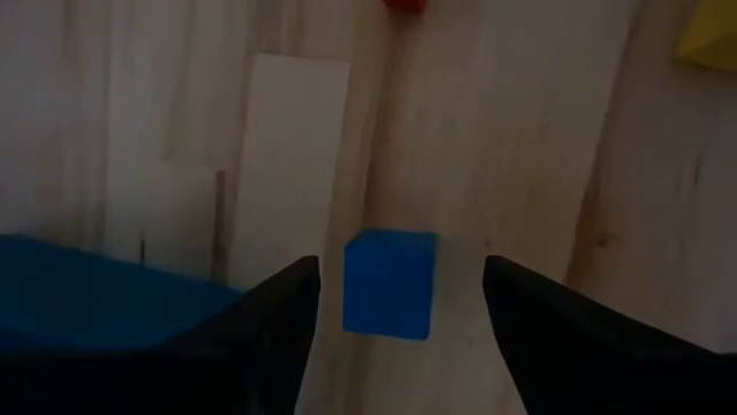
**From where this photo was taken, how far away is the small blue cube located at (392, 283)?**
0.118m.

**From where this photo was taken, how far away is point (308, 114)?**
0.148m.

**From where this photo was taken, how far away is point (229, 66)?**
0.152m.

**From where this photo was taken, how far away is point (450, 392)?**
0.152m.

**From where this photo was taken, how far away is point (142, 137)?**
0.167m.

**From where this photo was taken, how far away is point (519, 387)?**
0.087m.

